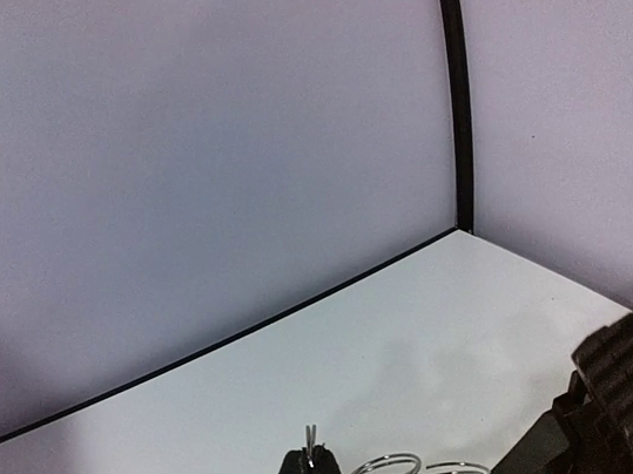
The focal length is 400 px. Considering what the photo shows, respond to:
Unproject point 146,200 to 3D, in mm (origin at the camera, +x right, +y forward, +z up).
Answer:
(-246, 549, 55)

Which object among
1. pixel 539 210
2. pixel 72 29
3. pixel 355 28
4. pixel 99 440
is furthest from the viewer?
pixel 539 210

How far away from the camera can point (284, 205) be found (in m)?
0.670

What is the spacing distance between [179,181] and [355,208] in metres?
0.328

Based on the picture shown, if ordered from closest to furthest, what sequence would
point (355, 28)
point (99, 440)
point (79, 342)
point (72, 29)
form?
point (72, 29) < point (99, 440) < point (79, 342) < point (355, 28)

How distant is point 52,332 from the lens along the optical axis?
0.527 metres

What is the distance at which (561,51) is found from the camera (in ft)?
1.801

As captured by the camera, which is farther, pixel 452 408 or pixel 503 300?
pixel 503 300

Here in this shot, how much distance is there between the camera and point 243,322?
0.706 meters

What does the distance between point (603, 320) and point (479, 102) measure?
48.7 cm

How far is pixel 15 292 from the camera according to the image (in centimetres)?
47.9

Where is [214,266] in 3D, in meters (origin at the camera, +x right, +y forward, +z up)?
(-0.166, 0.640, -0.048)

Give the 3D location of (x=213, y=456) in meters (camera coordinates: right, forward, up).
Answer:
(-0.132, 0.457, -0.285)

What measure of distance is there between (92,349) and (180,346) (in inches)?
6.10

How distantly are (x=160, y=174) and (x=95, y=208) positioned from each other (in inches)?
4.19

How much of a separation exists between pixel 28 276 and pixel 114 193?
0.603 feet

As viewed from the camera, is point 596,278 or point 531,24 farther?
point 596,278

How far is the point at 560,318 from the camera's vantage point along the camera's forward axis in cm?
56.1

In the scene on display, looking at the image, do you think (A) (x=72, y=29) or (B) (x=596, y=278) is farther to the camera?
(B) (x=596, y=278)

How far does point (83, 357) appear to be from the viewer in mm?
566

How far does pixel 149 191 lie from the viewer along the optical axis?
21.55 inches

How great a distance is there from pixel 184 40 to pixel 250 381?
507mm

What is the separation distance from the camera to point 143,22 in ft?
1.513
